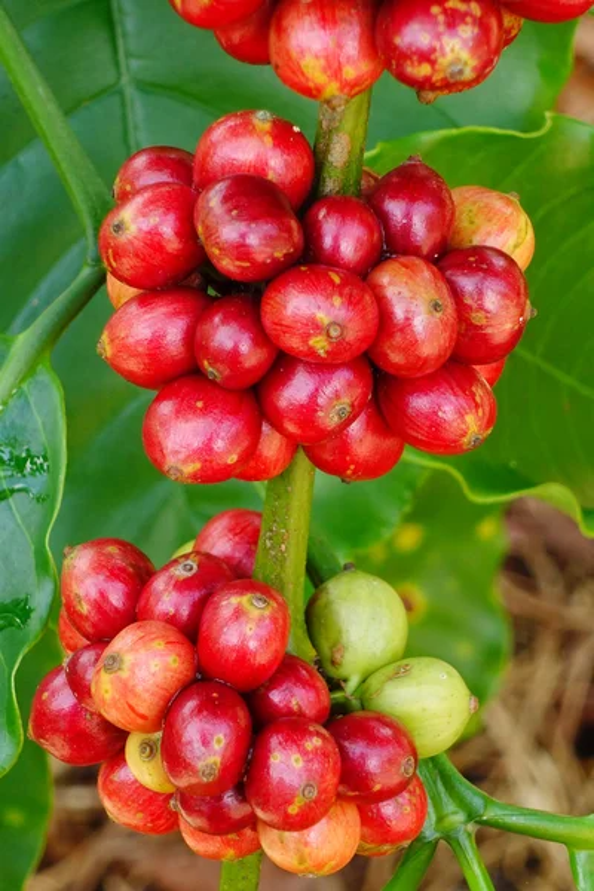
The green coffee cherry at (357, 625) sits 232 millimeters from the camera.
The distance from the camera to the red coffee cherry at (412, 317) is 200 millimeters.
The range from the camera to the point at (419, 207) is 208 millimeters.
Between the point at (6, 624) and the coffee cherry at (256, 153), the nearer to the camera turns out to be the coffee cherry at (256, 153).
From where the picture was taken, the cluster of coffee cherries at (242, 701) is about 210 millimeters away.
